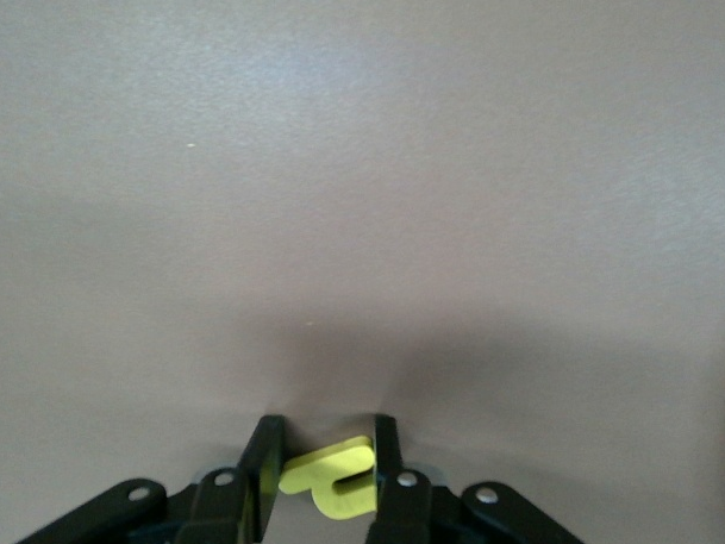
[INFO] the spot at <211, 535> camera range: 0.090m
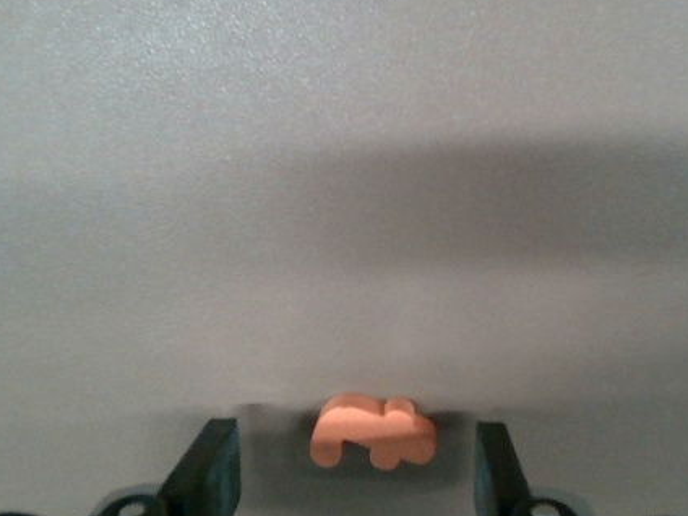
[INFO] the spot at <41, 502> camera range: 0.183m
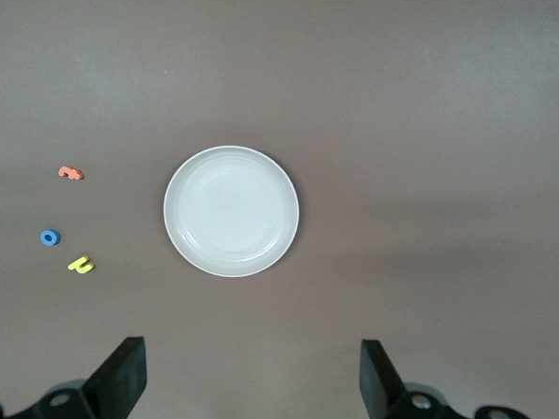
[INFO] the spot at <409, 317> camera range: 0.604m
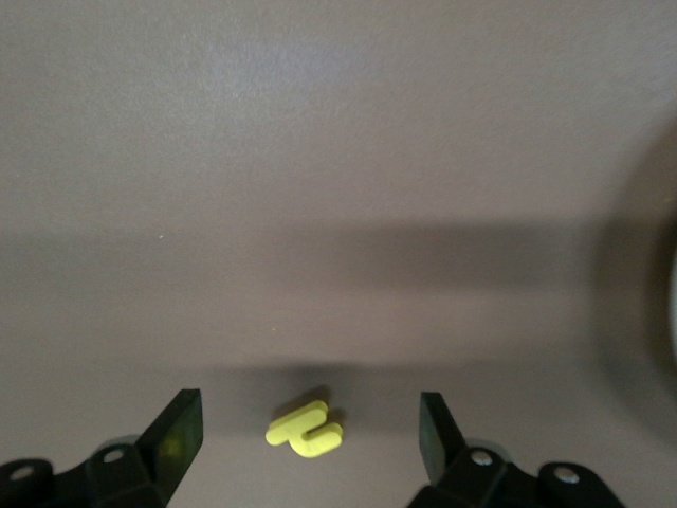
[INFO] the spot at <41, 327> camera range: 0.206m
